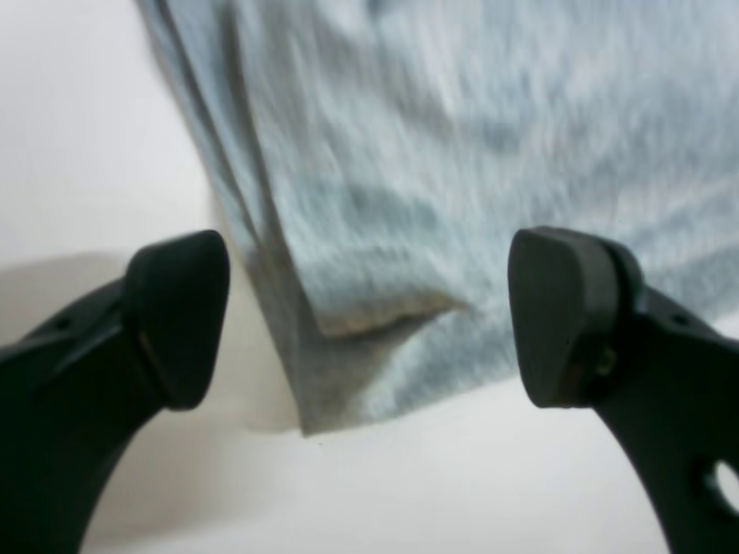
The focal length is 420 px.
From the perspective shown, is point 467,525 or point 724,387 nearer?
point 724,387

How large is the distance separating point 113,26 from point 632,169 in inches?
7.68

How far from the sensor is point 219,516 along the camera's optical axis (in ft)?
0.536

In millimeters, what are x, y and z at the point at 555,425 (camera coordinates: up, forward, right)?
(-62, 170, 77)

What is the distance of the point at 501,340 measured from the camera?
0.536ft

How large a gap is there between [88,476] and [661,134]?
0.665 ft

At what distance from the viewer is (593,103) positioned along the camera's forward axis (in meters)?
0.155

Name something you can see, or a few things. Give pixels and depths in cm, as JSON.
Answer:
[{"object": "fabric", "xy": [372, 338], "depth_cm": 16.2}]

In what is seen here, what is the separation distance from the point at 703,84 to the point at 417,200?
4.74 inches

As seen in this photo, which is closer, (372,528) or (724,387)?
(724,387)

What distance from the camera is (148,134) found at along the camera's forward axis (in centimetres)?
14.6

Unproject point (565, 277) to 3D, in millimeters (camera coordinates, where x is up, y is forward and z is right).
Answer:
(0, 75, 36)

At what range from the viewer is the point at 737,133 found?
160 mm

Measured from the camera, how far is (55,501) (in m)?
0.062

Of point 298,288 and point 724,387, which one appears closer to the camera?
point 724,387

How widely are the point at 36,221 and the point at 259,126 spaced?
0.273 feet

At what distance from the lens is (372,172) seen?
149 mm

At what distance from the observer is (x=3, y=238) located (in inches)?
5.72
